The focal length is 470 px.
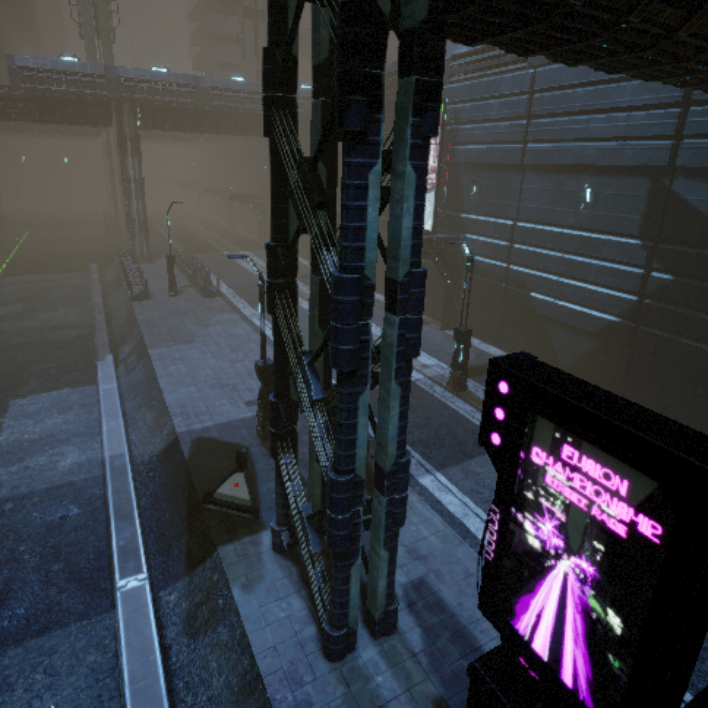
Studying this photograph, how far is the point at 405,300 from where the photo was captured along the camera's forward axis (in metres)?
6.41

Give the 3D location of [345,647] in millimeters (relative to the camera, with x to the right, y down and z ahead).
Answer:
(-140, 4900, 8349)

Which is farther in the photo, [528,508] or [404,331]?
[404,331]

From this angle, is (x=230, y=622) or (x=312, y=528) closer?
(x=312, y=528)

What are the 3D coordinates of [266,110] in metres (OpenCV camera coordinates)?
(-1.38, -3.86, 7.08)

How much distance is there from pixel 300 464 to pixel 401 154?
32.0ft

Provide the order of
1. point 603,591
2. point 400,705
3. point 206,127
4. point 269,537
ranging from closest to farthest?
point 603,591 < point 400,705 < point 269,537 < point 206,127

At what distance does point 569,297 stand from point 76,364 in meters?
21.6

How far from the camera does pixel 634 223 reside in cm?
1584

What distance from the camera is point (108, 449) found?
1431 cm

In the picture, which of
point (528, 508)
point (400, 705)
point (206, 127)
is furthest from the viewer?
point (206, 127)

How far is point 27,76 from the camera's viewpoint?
28.6 meters

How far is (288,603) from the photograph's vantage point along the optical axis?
30.8 feet

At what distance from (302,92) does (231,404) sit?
31216 millimetres

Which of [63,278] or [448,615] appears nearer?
[448,615]

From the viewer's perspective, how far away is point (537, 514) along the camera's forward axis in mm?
5053

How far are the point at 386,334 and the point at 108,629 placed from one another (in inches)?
339

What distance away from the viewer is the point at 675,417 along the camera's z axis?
16.0 m

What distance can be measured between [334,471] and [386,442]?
89 centimetres

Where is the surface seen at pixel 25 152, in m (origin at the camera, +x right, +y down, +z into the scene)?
(-54.86, -33.70, 75.01)

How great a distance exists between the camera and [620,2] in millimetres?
6328

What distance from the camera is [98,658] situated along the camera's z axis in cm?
941

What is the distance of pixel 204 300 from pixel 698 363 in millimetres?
23980
